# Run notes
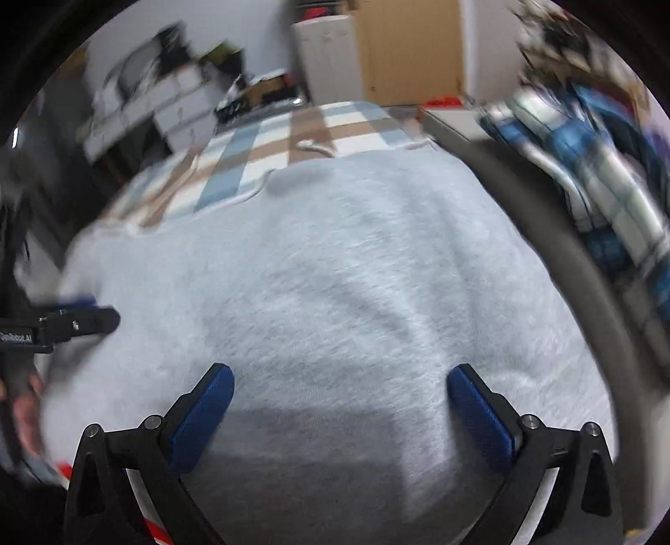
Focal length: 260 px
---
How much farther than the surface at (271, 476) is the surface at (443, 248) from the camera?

Around 0.043 metres deeper.

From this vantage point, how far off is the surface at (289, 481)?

Approximately 0.078 metres.

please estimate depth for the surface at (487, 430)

Somewhere near 0.068 metres.

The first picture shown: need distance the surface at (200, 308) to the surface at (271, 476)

Straight line: 0.099 metres.

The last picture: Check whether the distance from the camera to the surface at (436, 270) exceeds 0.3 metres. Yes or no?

No

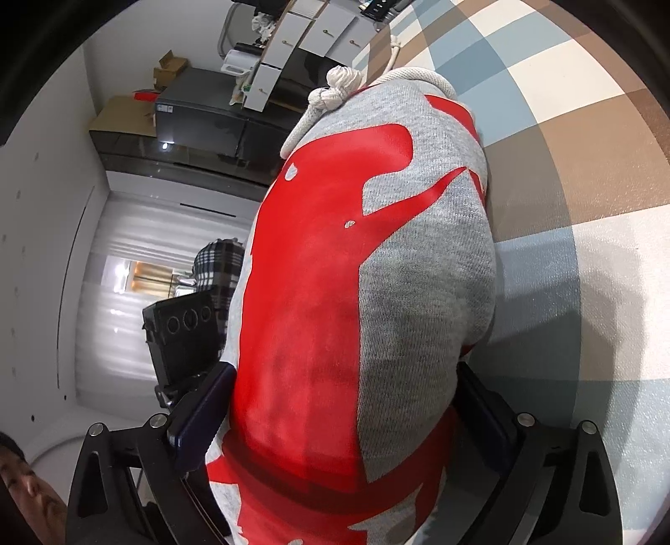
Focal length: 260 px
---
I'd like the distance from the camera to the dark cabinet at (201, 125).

Roughly 1.461 metres from the viewpoint.

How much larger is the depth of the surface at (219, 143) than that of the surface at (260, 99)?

0.439 metres.

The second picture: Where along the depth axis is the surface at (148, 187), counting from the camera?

The depth is 2.223 metres.

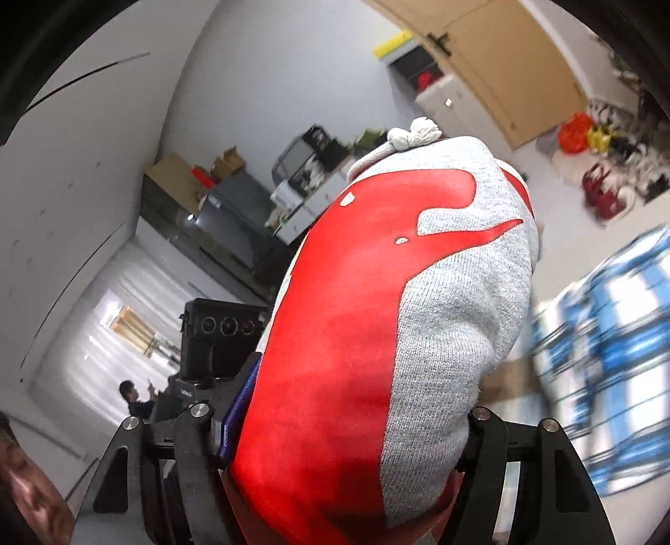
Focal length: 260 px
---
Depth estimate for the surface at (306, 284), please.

0.091 metres or so.

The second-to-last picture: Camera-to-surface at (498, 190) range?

The surface at (498, 190) sits about 0.097 metres away.

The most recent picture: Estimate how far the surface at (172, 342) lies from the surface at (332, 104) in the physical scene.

Just about 3.199 metres.

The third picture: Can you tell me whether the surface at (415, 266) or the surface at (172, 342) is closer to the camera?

The surface at (415, 266) is closer to the camera.

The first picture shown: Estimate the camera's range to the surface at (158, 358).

Around 0.119 metres.

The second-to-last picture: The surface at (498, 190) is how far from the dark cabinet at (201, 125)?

They're about 2.164 metres apart.

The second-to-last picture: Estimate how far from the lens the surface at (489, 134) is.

Around 0.101 metres.

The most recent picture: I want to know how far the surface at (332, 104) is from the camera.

About 1.546 metres from the camera.

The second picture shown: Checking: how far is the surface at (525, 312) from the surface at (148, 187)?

Best guess: 3.406 metres.

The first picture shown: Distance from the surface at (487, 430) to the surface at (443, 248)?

Roughly 0.087 metres.

